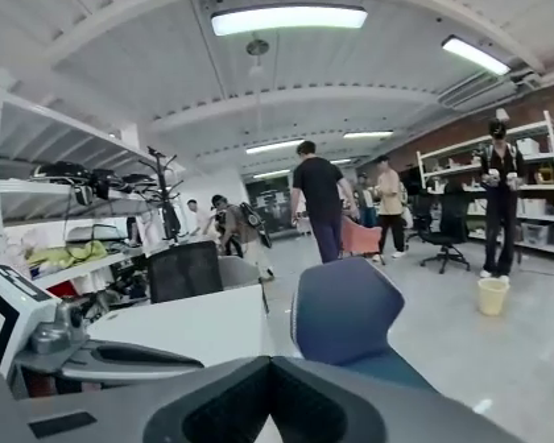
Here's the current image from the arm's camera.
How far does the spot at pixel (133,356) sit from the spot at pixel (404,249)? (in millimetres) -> ~3828 mm
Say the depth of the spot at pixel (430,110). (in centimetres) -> 351 cm or so.
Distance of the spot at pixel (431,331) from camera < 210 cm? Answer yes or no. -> yes
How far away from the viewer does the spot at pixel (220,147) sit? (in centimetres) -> Somewhere near 470 cm.
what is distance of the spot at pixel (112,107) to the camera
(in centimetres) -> Roughly 192 cm.
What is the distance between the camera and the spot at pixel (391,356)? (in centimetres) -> Close to 61 cm.
